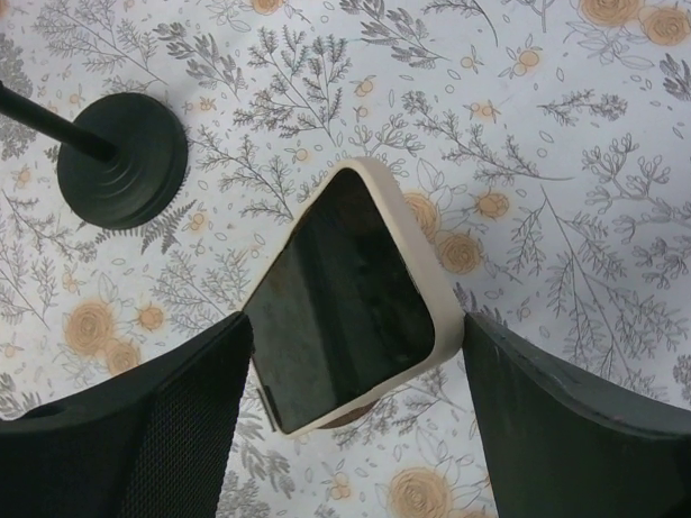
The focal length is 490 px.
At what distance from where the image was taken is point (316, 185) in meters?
0.357

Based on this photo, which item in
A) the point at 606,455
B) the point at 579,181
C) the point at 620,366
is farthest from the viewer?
the point at 579,181

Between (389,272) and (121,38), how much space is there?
0.396 m

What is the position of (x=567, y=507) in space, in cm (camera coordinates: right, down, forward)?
(3.5, 3.9, 7.5)

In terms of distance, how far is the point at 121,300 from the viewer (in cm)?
38.2

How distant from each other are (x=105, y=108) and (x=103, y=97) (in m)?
0.011

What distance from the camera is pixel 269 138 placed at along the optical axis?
0.373m

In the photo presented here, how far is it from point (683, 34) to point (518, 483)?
340 mm

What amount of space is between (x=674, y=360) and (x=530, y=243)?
4.25 inches

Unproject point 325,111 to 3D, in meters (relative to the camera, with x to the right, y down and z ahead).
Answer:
(-0.015, -0.110, 0.364)

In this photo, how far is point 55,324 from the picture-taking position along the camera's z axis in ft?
1.294

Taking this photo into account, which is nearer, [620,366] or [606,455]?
[606,455]

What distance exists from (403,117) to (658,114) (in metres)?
0.166

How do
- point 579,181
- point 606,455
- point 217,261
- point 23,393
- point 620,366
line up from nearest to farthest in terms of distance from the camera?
point 606,455 → point 620,366 → point 579,181 → point 217,261 → point 23,393

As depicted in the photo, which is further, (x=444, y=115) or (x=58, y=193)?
(x=58, y=193)

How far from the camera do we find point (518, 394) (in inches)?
3.87

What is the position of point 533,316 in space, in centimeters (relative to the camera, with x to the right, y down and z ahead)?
(11.9, 3.6, 30.4)

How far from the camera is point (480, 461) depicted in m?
0.298

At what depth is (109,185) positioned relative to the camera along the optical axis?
1.241 feet

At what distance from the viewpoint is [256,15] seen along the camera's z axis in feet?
1.293

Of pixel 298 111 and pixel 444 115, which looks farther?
pixel 298 111

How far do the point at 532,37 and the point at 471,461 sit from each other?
287 millimetres

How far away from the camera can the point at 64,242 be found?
1.330 ft
